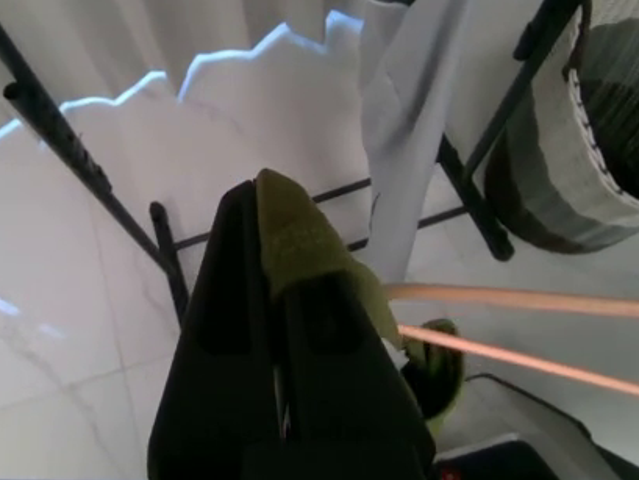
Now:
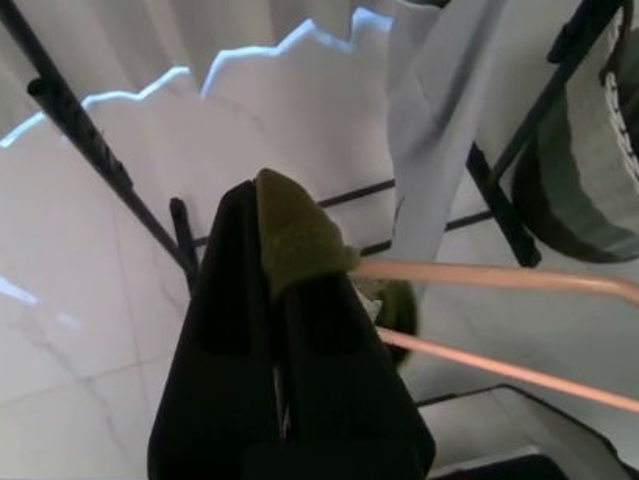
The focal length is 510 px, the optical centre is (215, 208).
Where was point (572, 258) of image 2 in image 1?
[543, 250]
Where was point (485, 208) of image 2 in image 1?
[459, 204]
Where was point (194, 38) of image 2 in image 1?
[170, 42]
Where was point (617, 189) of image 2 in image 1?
[583, 181]
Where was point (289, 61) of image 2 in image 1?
[265, 64]
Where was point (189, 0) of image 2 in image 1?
[164, 5]
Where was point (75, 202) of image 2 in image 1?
[55, 209]
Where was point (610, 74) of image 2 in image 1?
[572, 70]
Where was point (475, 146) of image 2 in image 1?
[447, 143]
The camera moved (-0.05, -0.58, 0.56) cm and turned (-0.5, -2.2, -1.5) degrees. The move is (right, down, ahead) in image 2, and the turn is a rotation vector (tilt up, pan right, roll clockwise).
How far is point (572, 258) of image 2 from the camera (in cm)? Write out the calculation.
Match in image 1: (543, 250)
Lens distortion: small
Without the rotation = (543, 250) rotated by (0.5, 2.2, 1.5) degrees = (570, 256)
Shift in x = 570 - 572 = -2 px, too small to triangulate
Depth by eye ≈ 107.7 cm
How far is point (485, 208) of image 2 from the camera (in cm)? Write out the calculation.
Match in image 1: (459, 204)
Lens distortion: small
Without the rotation = (459, 204) rotated by (0.5, 2.2, 1.5) degrees = (484, 206)
Shift in y = 206 - 208 = -2 px, too small to triangulate
Depth by eye ≈ 116.9 cm
